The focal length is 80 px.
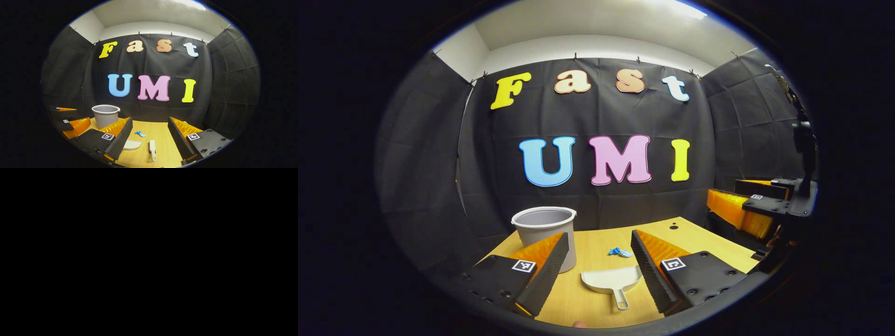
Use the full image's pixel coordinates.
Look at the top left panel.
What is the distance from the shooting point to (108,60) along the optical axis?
0.84 m

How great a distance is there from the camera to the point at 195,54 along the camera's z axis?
0.79m

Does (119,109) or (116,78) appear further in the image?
(116,78)

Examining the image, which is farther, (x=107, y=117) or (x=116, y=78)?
(x=116, y=78)

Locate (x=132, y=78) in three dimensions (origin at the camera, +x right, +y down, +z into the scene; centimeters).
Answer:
(-19.8, -9.2, 81.8)

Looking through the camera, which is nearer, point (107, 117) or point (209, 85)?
point (107, 117)

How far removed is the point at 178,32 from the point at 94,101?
71.15 inches

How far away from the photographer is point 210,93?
0.72 meters

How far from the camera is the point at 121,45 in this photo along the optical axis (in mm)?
853

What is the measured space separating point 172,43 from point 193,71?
0.51m

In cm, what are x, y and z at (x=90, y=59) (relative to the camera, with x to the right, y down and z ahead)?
(-92.6, -47.5, 82.5)

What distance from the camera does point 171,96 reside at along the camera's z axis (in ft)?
2.54

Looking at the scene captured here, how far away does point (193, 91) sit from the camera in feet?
2.49

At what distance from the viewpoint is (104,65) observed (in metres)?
0.84

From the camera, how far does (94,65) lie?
85.1cm

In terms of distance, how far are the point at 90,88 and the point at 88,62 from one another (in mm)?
479

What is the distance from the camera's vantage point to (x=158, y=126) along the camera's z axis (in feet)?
2.23

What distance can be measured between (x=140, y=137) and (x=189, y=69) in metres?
0.94

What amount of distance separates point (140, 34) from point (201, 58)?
97.5 centimetres

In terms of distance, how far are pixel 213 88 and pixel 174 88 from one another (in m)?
0.57

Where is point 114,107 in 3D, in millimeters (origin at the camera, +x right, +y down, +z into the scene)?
(-302, 206, 567)
